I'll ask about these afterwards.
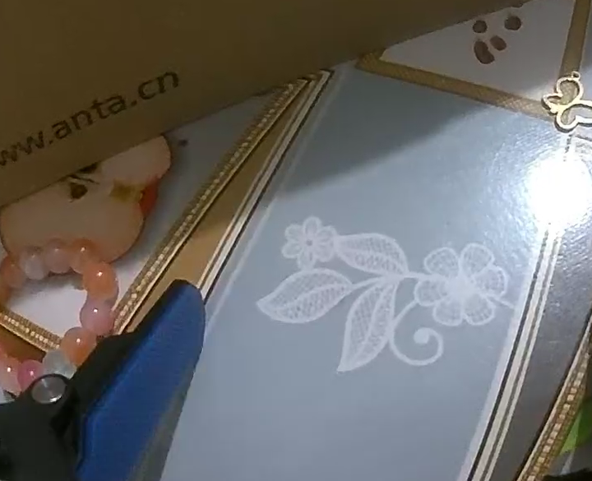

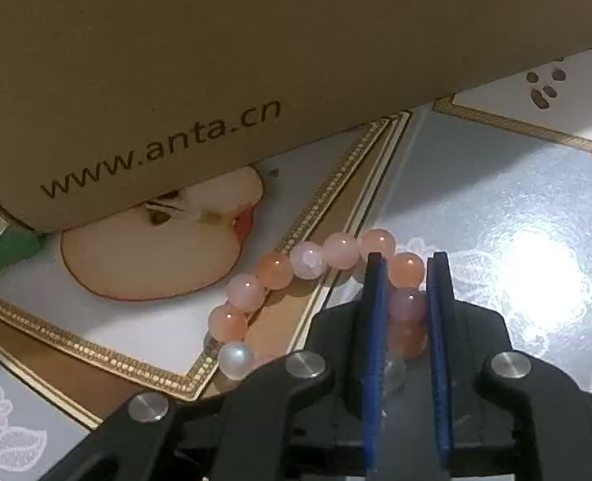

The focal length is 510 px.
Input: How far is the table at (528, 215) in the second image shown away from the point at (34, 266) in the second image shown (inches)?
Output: 6.1 inches.
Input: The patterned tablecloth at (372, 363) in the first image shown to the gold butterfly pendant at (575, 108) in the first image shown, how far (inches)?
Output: 3.7 inches.
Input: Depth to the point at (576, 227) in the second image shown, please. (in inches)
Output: 5.3 inches.
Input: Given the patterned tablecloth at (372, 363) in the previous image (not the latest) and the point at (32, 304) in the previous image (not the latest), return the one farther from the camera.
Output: The point at (32, 304) in the previous image (not the latest).
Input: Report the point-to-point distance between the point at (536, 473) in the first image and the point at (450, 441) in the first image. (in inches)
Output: 0.8 inches.
